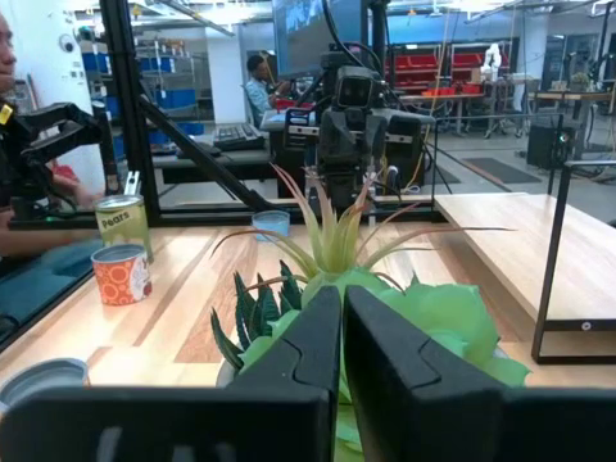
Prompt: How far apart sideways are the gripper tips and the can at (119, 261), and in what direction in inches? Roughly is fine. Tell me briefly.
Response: That's 9 in left.

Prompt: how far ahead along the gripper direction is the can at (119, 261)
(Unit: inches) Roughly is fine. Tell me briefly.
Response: Something like 14 in.

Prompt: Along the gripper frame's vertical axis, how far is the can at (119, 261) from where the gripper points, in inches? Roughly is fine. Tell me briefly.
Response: Move the gripper 6 in down.

